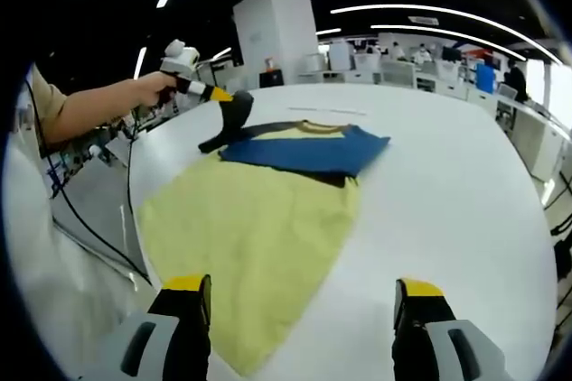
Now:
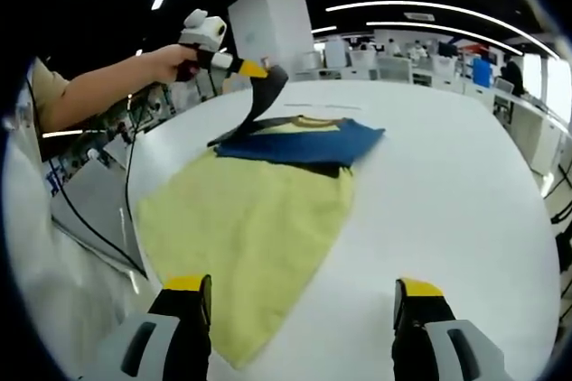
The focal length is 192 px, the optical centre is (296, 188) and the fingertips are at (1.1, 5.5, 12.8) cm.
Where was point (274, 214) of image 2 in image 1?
[279, 222]
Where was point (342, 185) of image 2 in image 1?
[348, 195]
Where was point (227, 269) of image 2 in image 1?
[232, 277]
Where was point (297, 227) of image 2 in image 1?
[303, 235]
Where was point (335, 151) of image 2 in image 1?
[340, 159]
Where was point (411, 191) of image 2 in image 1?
[416, 202]
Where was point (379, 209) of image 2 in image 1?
[384, 219]
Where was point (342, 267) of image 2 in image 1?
[348, 277]
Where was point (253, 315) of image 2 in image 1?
[259, 324]
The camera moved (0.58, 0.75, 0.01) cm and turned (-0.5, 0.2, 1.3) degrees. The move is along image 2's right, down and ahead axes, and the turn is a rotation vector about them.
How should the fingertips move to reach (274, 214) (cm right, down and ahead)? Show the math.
In image 1: (279, 222)
Lens distortion: small
Without the rotation = (279, 222) rotated by (0.5, -0.2, -1.3) degrees = (279, 221)
Parallax in y = 221 - 214 = 7 px, too small to triangulate
Depth by eye ≈ 19.9 cm
Right of the camera = (x - centre x) * depth / focal length = (274 - 296) * 19.9 / 192 = -2.3 cm
Down from the camera = (y - centre y) * depth / focal length = (214 - 188) * 19.9 / 192 = 2.7 cm
From the fingertips = (right, down, depth) - fingertips = (-2.3, 2.7, 19.9) - (1.1, 5.5, 12.8) = (-3.4, -2.8, 7.1) cm
Between the fingers? no
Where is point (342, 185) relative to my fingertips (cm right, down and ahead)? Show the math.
In image 1: (348, 195)
Lens distortion: small
Without the rotation = (348, 195) rotated by (0.5, -0.2, -1.3) degrees = (347, 192)
Parallax in y = 192 - 185 = 7 px, too small to triangulate
Depth by eye ≈ 21.0 cm
Right of the camera ≈ 5.2 cm
Down from the camera ≈ -0.3 cm
From the fingertips = (right, down, depth) - fingertips = (5.2, -0.3, 21.0) - (1.1, 5.5, 12.8) = (4.1, -5.8, 8.2) cm
Between the fingers? no
